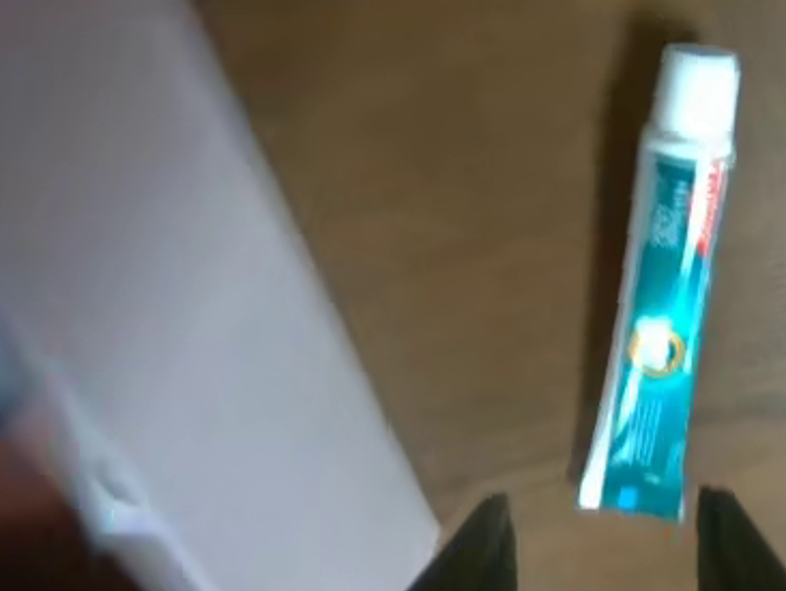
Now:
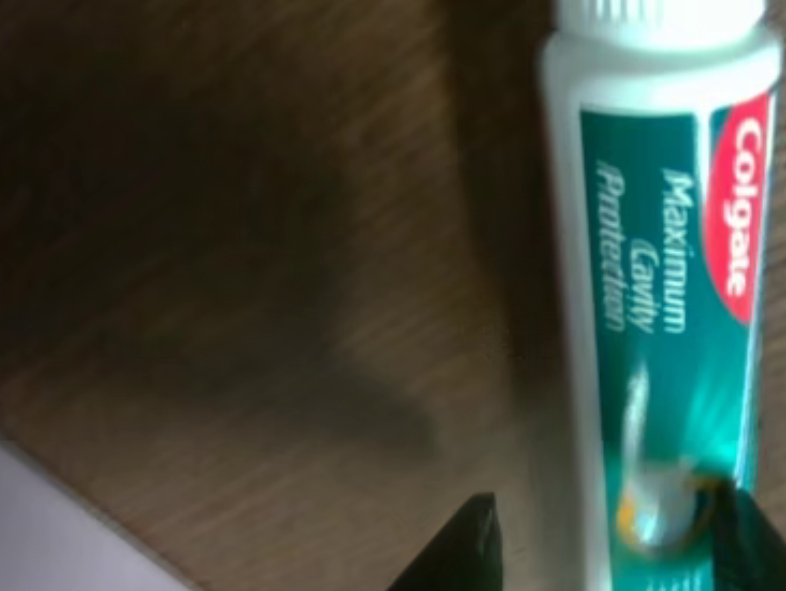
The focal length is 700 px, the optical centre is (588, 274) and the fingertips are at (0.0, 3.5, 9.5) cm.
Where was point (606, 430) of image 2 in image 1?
[636, 296]
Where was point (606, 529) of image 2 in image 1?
[622, 348]
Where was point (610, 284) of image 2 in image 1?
[651, 223]
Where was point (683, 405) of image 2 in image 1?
[673, 292]
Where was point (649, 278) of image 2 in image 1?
[666, 221]
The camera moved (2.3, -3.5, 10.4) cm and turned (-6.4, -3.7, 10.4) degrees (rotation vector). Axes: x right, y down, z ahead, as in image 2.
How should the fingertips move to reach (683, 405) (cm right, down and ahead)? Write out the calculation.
In image 1: (673, 292)
Lens distortion: small
Without the rotation = (673, 292) rotated by (6.4, 3.7, -10.4) degrees = (714, 194)
Parallax in y = 194 - 405 = -211 px
Pixels from centre = 194 - 274 = -80 px
Depth = (focal length × move down - pixels from centre × move ahead) / parallax = (700 × (-3.5) - (-80) × 10.4) / (-211) = (-2450 - (-832)) / (-211) = -1618 / (-211) = 7.7 cm
Right of the camera = (x - centre x) × depth / focal length = (683 - 588) × 7.7 / 700 = 1.0 cm
Down from the camera = (y - centre y) × depth / focal length = (405 - 274) × 7.7 / 700 = 1.4 cm
From the fingertips = (right, down, depth) - fingertips = (1.0, 1.4, 7.7) - (0.0, 3.5, 9.5) = (1.0, -2.1, -1.8) cm
Is that point where the fingertips would close? no
